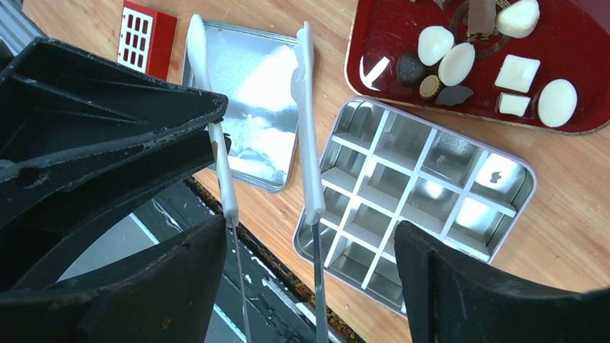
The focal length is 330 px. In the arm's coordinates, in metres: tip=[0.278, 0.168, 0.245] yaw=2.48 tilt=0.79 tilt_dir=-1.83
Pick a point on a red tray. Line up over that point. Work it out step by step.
Red tray: at (588, 38)
Going straight down, the gripper lands at: (398, 167)
Error right in the image: about 0.157 m
Error up in the image: about 0.116 m
Image right, in the arm's axes = (cos(yaw), sin(yaw)) = (cos(2.48), sin(2.48)) = (-0.789, 0.614)
Image up, in the arm's axes = (-sin(yaw), cos(yaw)) = (-0.614, -0.789)
Move = error right * image right + error up * image up = 0.157 * (-0.789, 0.614) + 0.116 * (-0.614, -0.789) = (-0.195, 0.005) m
Target = tip + move = (0.278, 0.168) + (-0.195, 0.005) = (0.083, 0.173) m
Distance to move = sqrt((-0.195)^2 + 0.005^2) = 0.195 m
Lined up to begin with (within 0.02 m)? 0.195 >= 0.02, so no
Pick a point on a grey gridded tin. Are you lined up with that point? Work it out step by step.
Grey gridded tin: at (409, 171)
Going straight down, the gripper lands at: (398, 167)
Error right in the image: about 0.019 m
Error up in the image: about 0.003 m
Image right, in the arm's axes = (cos(yaw), sin(yaw)) = (cos(2.48), sin(2.48)) = (-0.789, 0.614)
Image up, in the arm's axes = (-sin(yaw), cos(yaw)) = (-0.614, -0.789)
Move = error right * image right + error up * image up = 0.019 * (-0.789, 0.614) + 0.003 * (-0.614, -0.789) = (-0.017, 0.009) m
Target = tip + move = (0.278, 0.168) + (-0.017, 0.009) = (0.261, 0.177) m
Distance to move = sqrt((-0.017)^2 + 0.009^2) = 0.019 m
Lined up (within 0.02 m)? 0.019 < 0.02, so yes
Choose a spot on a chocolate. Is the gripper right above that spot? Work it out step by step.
Chocolate: at (411, 69)
Going straight down, the gripper lands at: (398, 167)
Error right in the image: about 0.014 m
Error up in the image: about 0.098 m
Image right, in the arm's axes = (cos(yaw), sin(yaw)) = (cos(2.48), sin(2.48)) = (-0.789, 0.614)
Image up, in the arm's axes = (-sin(yaw), cos(yaw)) = (-0.614, -0.789)
Move = error right * image right + error up * image up = 0.014 * (-0.789, 0.614) + 0.098 * (-0.614, -0.789) = (-0.071, -0.069) m
Target = tip + move = (0.278, 0.168) + (-0.071, -0.069) = (0.207, 0.099) m
Distance to move = sqrt((-0.071)^2 + (-0.069)^2) = 0.099 m
Lined up (within 0.02 m)? 0.099 >= 0.02, so no
